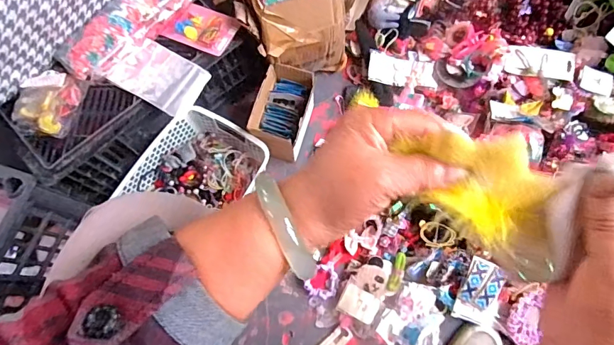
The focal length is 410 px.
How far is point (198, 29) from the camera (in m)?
0.686
